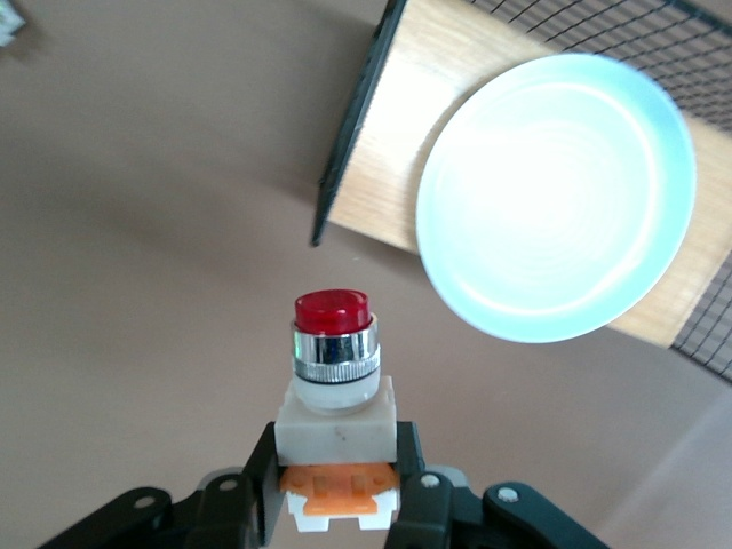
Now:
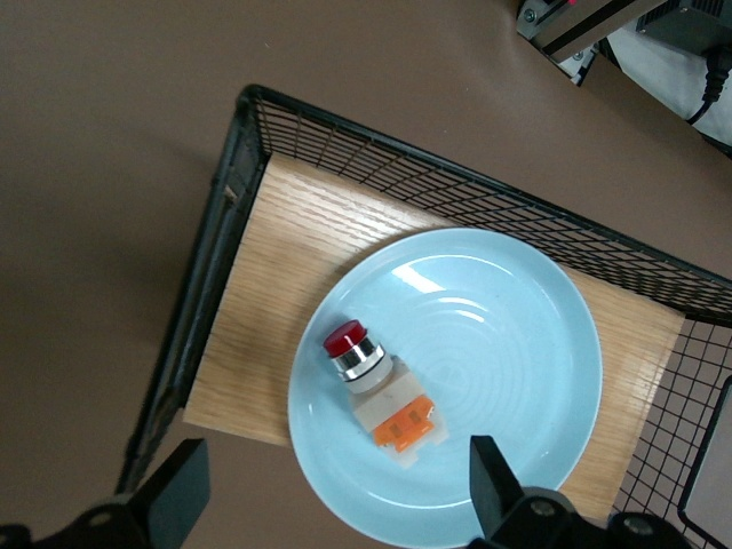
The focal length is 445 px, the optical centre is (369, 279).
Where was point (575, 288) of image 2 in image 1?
[681, 121]
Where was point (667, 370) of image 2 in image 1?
out of view
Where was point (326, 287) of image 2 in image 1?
[452, 111]
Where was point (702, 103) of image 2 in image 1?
out of view
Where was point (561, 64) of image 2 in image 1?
out of view
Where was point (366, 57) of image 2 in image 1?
out of view
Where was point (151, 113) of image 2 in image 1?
out of view
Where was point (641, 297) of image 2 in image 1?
out of view
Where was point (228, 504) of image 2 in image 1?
hidden
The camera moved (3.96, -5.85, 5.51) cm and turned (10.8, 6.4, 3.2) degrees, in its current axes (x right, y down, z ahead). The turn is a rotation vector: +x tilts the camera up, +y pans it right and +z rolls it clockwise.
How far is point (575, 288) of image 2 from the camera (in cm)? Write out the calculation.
Same point in image 1: (681, 121)
Lens distortion: small
Without the rotation = (681, 121) rotated by (-10.8, -6.4, -3.2) degrees = (594, 204)
Disparity in y = 204 - 288 = -84 px
Pixels from centre = 204 - 279 = -75 px
Depth = (focal length · move down - pixels from centre · move ahead) / disparity = (445 · (-5.85) - (-75) · 5.51) / (-84) = (-2603.25 - (-413.25)) / (-84) = -2190 / (-84) = 26.1 cm
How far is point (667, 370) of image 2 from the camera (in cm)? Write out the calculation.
Same point in image 1: out of view, so can't triangulate
Estimated depth ≈ 30.1 cm
